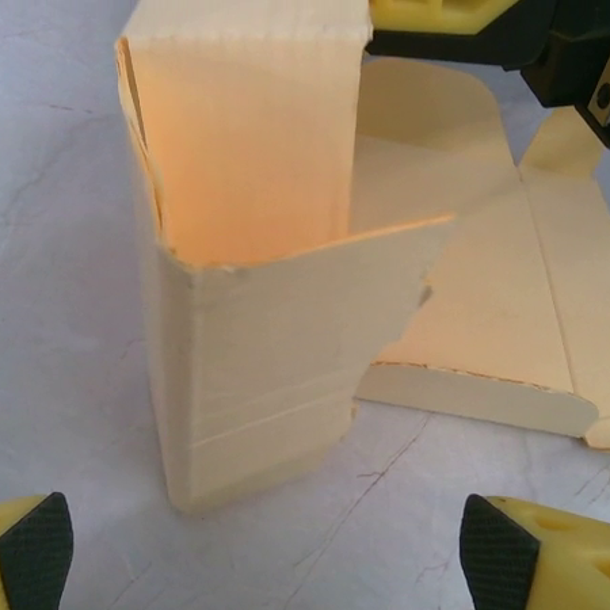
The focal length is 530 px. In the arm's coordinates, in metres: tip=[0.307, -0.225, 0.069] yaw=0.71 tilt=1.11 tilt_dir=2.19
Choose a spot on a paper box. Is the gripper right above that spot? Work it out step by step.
Paper box: pixel (243, 309)
Going straight down, the gripper lands at: (227, 585)
Gap right in the image ≈ -0.009 m (as if seen from straight overhead; perspective puts the point's pixel right of the landing spot)
Gap up in the image ≈ 0.023 m
Image right, in the arm's axes = (cos(yaw), sin(yaw)) = (cos(0.71), sin(0.71)) = (0.758, 0.652)
Image up, in the arm's axes = (-sin(yaw), cos(yaw)) = (-0.652, 0.758)
Move = gap right · image right + gap up · image up = -0.009 · (0.758, 0.652) + 0.023 · (-0.652, 0.758) = (-0.022, 0.012) m
Goal = tip + move = (0.307, -0.225) + (-0.022, 0.012) = (0.285, -0.213) m
Distance to move = √((-0.022)² + 0.012²) = 0.025 m
Lined up (within 0.02 m)? 0.025 ≥ 0.02, so no
